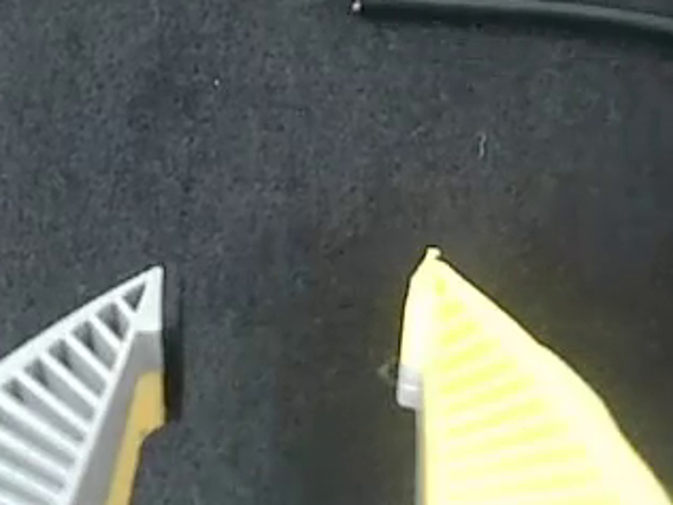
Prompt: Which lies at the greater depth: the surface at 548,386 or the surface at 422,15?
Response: That would be the surface at 422,15.

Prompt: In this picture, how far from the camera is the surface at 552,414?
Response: It's roughly 4.0 in from the lens.

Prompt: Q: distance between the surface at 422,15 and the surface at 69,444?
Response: It's about 3.9 in.

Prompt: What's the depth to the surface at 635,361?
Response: That's 6.2 in.

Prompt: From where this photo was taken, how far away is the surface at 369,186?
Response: Estimated at 6.3 in.

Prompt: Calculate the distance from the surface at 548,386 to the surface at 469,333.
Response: 0.5 in

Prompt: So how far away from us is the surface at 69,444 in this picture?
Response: The camera is 3.7 in from the surface at 69,444.

